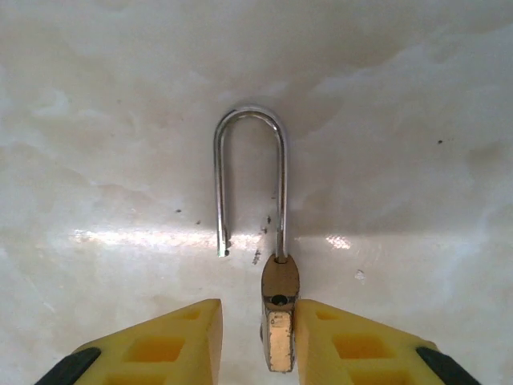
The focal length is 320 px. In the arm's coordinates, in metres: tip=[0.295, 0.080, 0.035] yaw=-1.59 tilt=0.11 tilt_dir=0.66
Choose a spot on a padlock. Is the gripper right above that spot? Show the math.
Padlock: at (278, 310)
Going straight down, the gripper lands at: (260, 299)
Error right in the picture ≈ 0.006 m
Error up in the picture ≈ 0.000 m
Picture right, in the arm's axes = (cos(yaw), sin(yaw)) = (cos(-1.59), sin(-1.59)) = (-0.019, -1.000)
Picture up, in the arm's axes = (-sin(yaw), cos(yaw)) = (1.000, -0.019)
Move = error right × picture right + error up × picture up = 0.006 × (-0.019, -1.000) + 0.000 × (1.000, -0.019) = (0.000, -0.006) m
Target = tip + move = (0.295, 0.080) + (0.000, -0.006) = (0.295, 0.074) m
Length of the move = √(0.000² + (-0.006)²) = 0.006 m
Lined up (within 0.02 m)? 0.006 < 0.02, so yes
